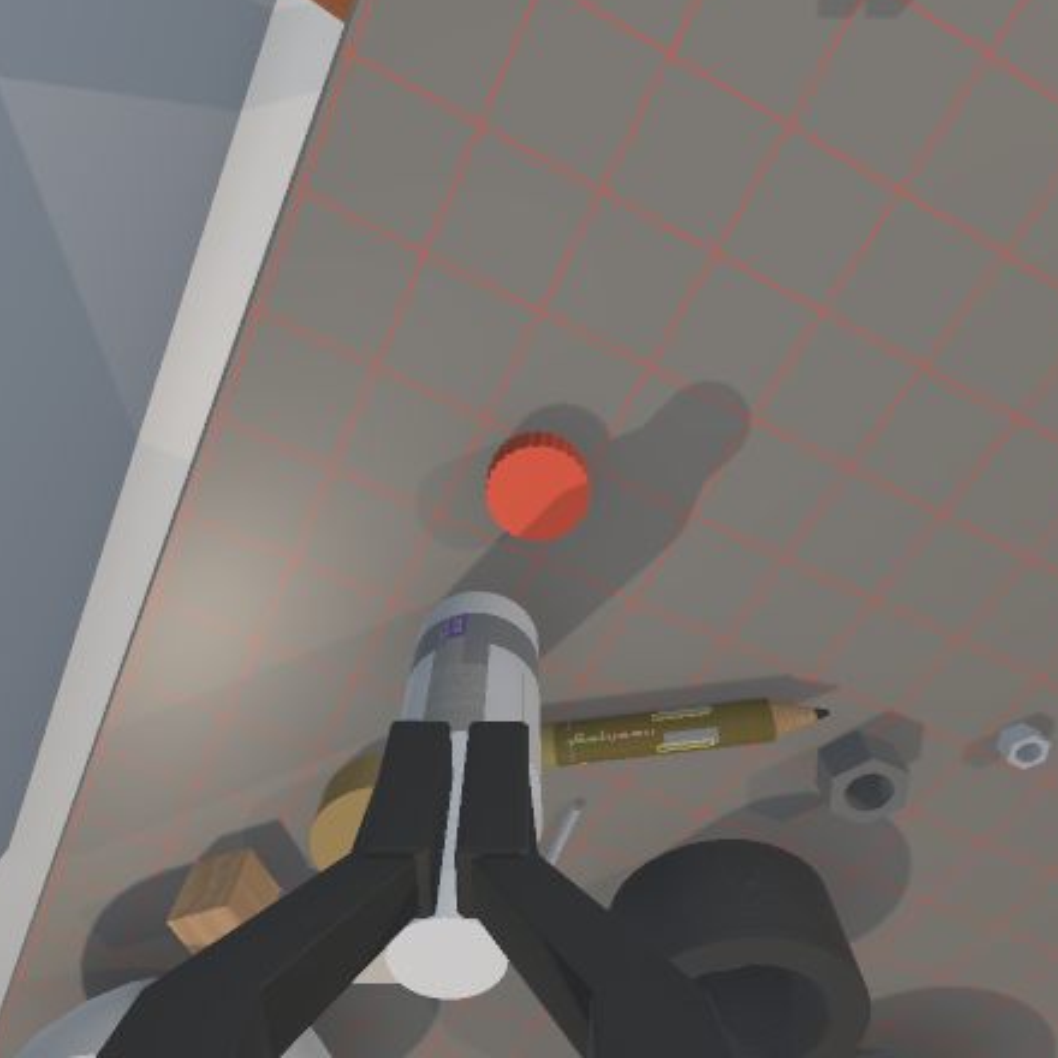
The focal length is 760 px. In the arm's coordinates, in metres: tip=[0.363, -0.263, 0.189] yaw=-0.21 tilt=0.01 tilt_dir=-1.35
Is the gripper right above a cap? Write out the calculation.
Cap: pixel (537, 486)
Where the gripper would land: (497, 418)
Error right in the picture ≈ 0.015 m
Error up in the picture ≈ -0.020 m
Picture right, in the arm's axes = (cos(yaw), sin(yaw)) = (cos(-0.21), sin(-0.21)) = (0.978, -0.208)
Picture up, in the arm's axes = (-sin(yaw), cos(yaw)) = (0.208, 0.978)
Move = error right × picture right + error up × picture up = 0.015 × (0.978, -0.208) + (-0.020) × (0.208, 0.978) = (0.011, -0.023) m
New position = tip + move = (0.363, -0.263) + (0.011, -0.023) = (0.374, -0.286) m
Length of the move = √(0.011² + (-0.023)²) = 0.025 m
Lined up (within 0.02 m)? 0.025 ≥ 0.02, so no
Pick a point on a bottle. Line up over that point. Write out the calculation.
Bottle: pixel (462, 686)
Where the gripper would land: (497, 418)
Error right in the picture ≈ -0.009 m
Error up in the picture ≈ -0.072 m
Picture right, in the arm's axes = (cos(yaw), sin(yaw)) = (cos(-0.21), sin(-0.21)) = (0.978, -0.208)
Picture up, in the arm's axes = (-sin(yaw), cos(yaw)) = (0.208, 0.978)
Move = error right × picture right + error up × picture up = -0.009 × (0.978, -0.208) + (-0.072) × (0.208, 0.978) = (-0.024, -0.069) m
New position = tip + move = (0.363, -0.263) + (-0.024, -0.069) = (0.339, -0.332) m
Length of the move = √((-0.024)² + (-0.069)²) = 0.073 m
Lined up before moving (within 0.02 m)? 0.073 ≥ 0.02, so no
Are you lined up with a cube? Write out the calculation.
Cube: pixel (222, 898)
Where the gripper would land: (497, 418)
Error right in the picture ≈ -0.121 m
Error up in the picture ≈ -0.211 m
Picture right, in the arm's axes = (cos(yaw), sin(yaw)) = (cos(-0.21), sin(-0.21)) = (0.978, -0.208)
Picture up, in the arm's axes = (-sin(yaw), cos(yaw)) = (0.208, 0.978)
Move = error right × picture right + error up × picture up = -0.121 × (0.978, -0.208) + (-0.211) × (0.208, 0.978) = (-0.162, -0.181) m
New position = tip + move = (0.363, -0.263) + (-0.162, -0.181) = (0.201, -0.444) m
Length of the move = √((-0.162)² + (-0.181)²) = 0.243 m
Lined up (within 0.02 m)? 0.243 ≥ 0.02, so no
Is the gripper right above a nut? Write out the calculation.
Nut: pixel (866, 789)
Where the gripper would land: (497, 418)
Error right in the picture ≈ 0.160 m
Error up in the picture ≈ -0.168 m
Picture right, in the arm's axes = (cos(yaw), sin(yaw)) = (cos(-0.21), sin(-0.21)) = (0.978, -0.208)
Picture up, in the arm's axes = (-sin(yaw), cos(yaw)) = (0.208, 0.978)
Move = error right × picture right + error up × picture up = 0.160 × (0.978, -0.208) + (-0.168) × (0.208, 0.978) = (0.122, -0.198) m
New position = tip + move = (0.363, -0.263) + (0.122, -0.198) = (0.485, -0.461) m
Length of the move = √(0.122² + (-0.198)²) = 0.233 m
Lined up (within 0.02 m)? 0.233 ≥ 0.02, so no
